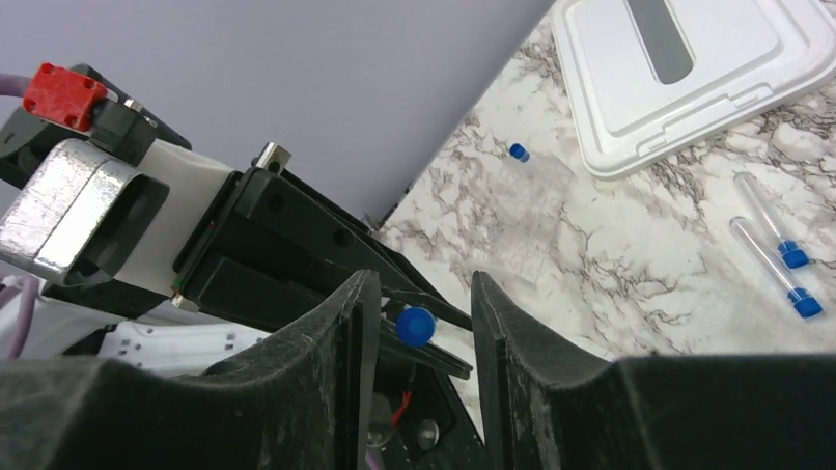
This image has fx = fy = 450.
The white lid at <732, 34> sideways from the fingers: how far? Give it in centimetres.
right 26.2 cm
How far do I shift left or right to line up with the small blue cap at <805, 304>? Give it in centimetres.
right 24.1 cm
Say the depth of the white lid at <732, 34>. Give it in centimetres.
roughly 39.0 cm
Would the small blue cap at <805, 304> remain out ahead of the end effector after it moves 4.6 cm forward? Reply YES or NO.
YES
